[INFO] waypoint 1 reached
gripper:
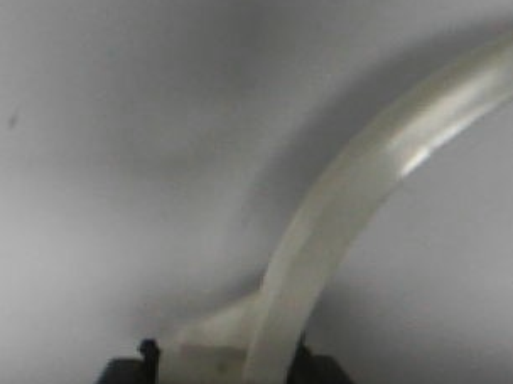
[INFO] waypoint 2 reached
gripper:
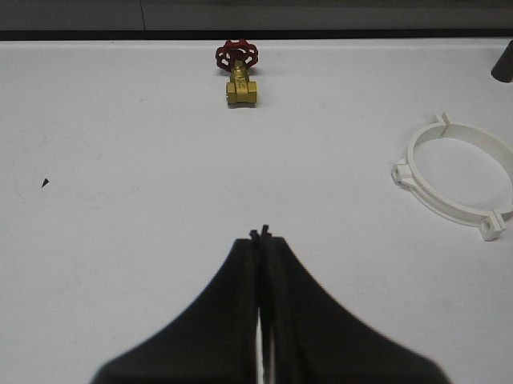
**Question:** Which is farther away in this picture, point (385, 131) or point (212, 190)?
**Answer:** point (385, 131)

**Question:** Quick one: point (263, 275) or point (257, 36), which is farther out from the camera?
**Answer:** point (257, 36)

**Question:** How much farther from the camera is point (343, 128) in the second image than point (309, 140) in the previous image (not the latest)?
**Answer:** 0.308 m

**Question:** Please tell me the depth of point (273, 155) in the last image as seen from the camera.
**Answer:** 0.419 m

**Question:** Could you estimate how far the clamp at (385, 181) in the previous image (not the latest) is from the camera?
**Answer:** 0.117 m

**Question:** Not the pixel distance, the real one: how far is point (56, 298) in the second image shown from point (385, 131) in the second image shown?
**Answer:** 0.366 m

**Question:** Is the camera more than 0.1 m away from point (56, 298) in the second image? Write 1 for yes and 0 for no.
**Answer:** 1

